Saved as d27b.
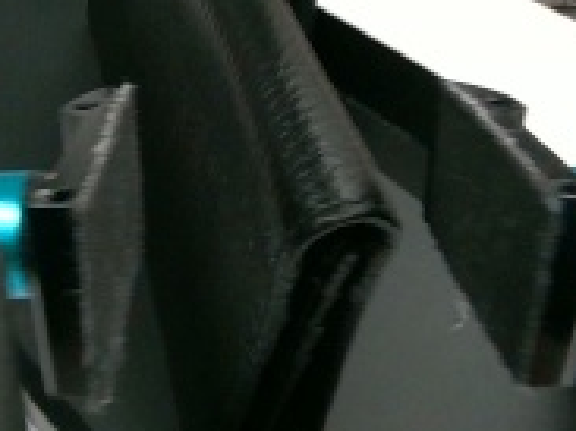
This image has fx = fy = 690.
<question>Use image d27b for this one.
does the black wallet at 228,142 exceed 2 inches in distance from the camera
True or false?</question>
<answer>true</answer>
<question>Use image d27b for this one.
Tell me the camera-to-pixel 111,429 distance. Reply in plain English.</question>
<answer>It's about 6.4 inches away.</answer>
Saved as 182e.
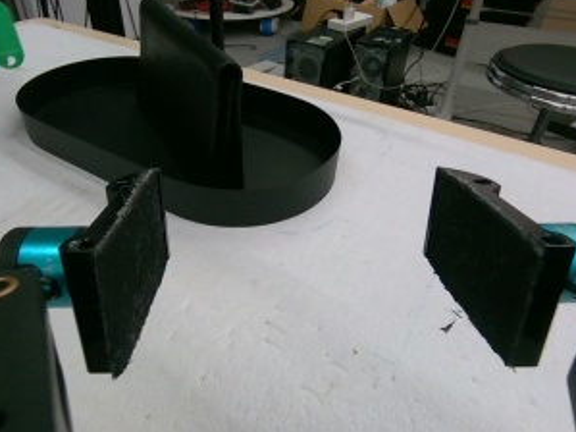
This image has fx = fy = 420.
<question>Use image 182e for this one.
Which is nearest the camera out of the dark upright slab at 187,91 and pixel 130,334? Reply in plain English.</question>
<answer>It's pixel 130,334.</answer>
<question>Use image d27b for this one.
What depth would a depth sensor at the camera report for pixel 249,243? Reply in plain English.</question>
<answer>That's 4.7 inches.</answer>
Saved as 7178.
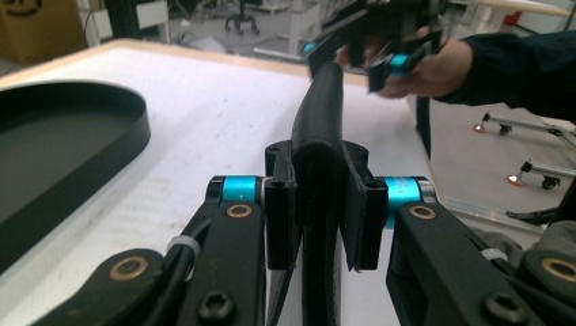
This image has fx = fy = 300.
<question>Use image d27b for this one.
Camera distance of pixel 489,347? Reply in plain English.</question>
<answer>Roughly 7.7 inches from the viewpoint.</answer>
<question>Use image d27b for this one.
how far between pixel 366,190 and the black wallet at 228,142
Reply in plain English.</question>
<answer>I'd say 1.5 inches.</answer>
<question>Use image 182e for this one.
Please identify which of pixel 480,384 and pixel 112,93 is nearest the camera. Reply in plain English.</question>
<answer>Looks like pixel 480,384.</answer>
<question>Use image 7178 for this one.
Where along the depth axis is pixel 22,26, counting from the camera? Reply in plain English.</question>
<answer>The camera is 73.4 inches from pixel 22,26.</answer>
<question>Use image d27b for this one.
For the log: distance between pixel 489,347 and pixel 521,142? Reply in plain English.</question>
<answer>roughly 4.5 inches</answer>
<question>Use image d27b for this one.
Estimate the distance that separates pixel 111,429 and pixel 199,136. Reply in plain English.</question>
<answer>It comes to 2.9 inches.</answer>
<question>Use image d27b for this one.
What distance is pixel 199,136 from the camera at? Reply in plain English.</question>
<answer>5.6 inches or so.</answer>
